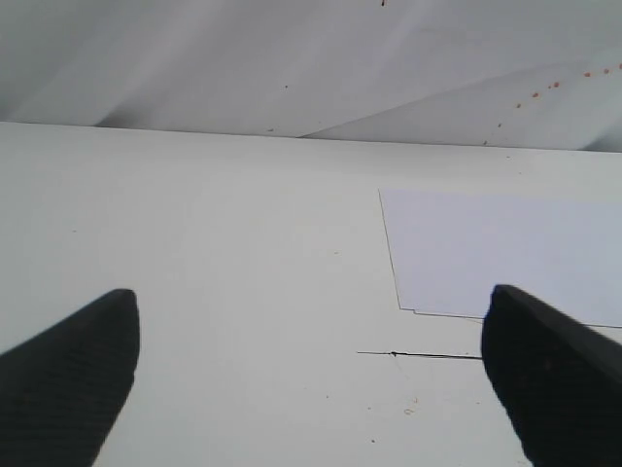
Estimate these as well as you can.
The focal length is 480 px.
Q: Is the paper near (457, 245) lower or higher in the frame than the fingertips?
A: In the frame, the paper near (457, 245) appears higher than the fingertips.
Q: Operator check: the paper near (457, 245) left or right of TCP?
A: Right, judging by the image.
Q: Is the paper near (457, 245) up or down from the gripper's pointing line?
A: The gripper should go down.
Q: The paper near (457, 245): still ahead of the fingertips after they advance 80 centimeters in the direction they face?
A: nope
